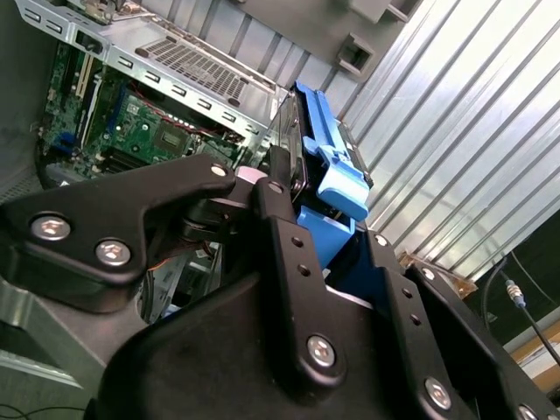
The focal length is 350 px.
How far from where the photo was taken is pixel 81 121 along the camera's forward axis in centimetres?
37.6

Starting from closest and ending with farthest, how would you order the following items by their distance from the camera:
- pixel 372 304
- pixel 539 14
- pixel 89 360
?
pixel 89 360 → pixel 372 304 → pixel 539 14

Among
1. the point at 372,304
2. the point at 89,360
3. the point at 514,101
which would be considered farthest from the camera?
the point at 514,101

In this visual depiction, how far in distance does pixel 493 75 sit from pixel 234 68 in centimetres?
32.0

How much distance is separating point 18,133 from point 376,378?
1.630 feet

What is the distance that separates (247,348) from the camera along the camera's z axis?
6.5cm

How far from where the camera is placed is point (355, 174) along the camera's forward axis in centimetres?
14.4

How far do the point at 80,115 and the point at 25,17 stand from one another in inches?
5.35

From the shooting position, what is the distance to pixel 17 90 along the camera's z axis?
0.373 meters

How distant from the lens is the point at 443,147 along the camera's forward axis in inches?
18.83

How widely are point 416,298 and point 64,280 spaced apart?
8.6cm

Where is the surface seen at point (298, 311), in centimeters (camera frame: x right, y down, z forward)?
(0.4, 2.1, 6.9)

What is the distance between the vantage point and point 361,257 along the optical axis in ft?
0.389

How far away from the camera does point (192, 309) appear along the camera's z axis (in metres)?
0.068

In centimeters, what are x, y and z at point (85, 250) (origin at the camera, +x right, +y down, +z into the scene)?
(-3.6, 0.8, 6.4)

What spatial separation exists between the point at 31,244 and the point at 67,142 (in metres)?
0.475

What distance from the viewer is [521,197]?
517 mm

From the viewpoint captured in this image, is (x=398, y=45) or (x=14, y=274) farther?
(x=398, y=45)

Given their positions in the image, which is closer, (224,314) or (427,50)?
(224,314)

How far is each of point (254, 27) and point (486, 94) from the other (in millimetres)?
304

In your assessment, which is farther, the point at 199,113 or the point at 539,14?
the point at 539,14

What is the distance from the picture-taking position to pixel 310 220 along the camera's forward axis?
12.3 centimetres

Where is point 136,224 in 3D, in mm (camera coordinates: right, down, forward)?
(-31, 4, 75)
